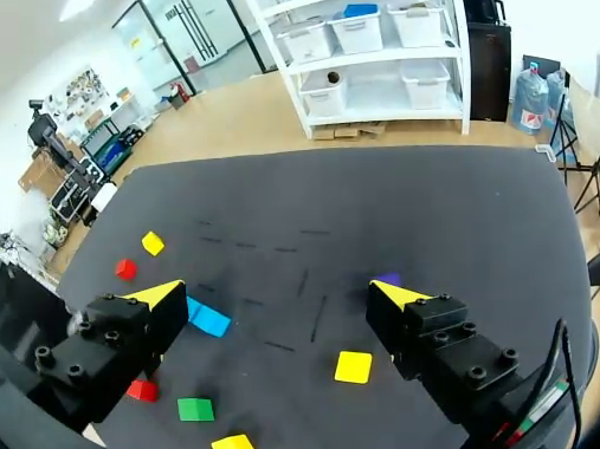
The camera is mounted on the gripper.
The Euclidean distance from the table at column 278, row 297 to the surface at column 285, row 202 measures 15.9 centimeters.
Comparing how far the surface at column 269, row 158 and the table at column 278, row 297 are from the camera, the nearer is the table at column 278, row 297.
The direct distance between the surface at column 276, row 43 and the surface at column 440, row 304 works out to 164.2 centimeters.
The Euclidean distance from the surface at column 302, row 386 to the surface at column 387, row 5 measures 181.1 centimeters.
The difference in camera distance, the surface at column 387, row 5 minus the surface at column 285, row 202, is 63.1 centimeters.
